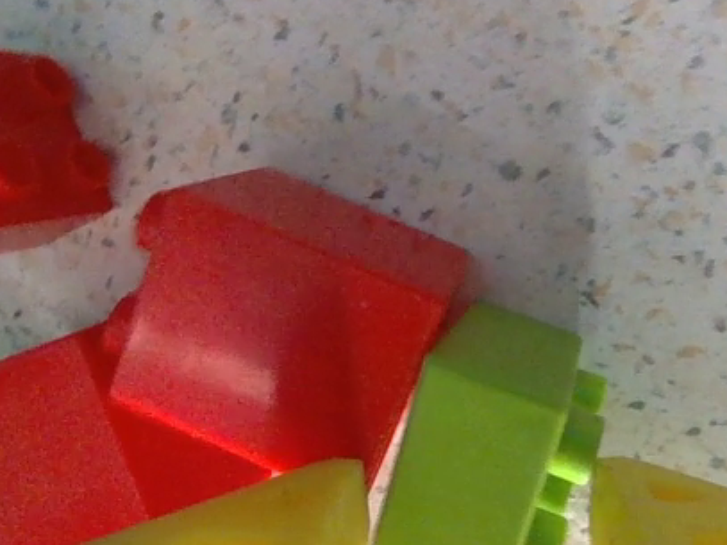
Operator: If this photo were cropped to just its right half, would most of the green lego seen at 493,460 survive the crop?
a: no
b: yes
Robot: b
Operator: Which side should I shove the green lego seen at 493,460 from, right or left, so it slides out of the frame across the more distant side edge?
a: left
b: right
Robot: b
